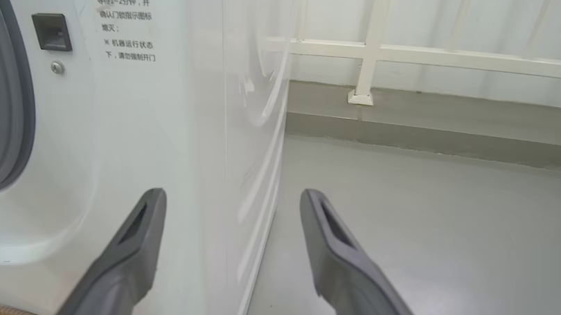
Which is at less depth: the spot at pixel (111, 190) or the spot at pixel (338, 39)?
(1) the spot at pixel (338, 39)
(2) the spot at pixel (111, 190)
=> (2) the spot at pixel (111, 190)
How far away does the spot at pixel (524, 88) sit from the point where this was shot?
(1) 43.5 inches
(2) 20.5 inches
=> (1) 43.5 inches
From the camera's point of view, which is nearer: the spot at pixel (399, 141) or the spot at pixel (78, 100)?
(1) the spot at pixel (399, 141)
(2) the spot at pixel (78, 100)
=> (2) the spot at pixel (78, 100)
Give me the range from the camera to the spot at pixel (323, 179).
(1) 34.1 inches
(2) 59.4 inches
=> (1) 34.1 inches
Please determine how far apart the spot at pixel (111, 190) and the spot at pixel (338, 39) are.
(1) 35.5 inches
(2) 109.1 inches
(3) 62.3 inches
(4) 191.2 inches
=> (1) 35.5 inches
I need to know: is the spot at pixel (498, 43) over 20 inches from the camera?
(1) Yes
(2) No
=> (1) Yes
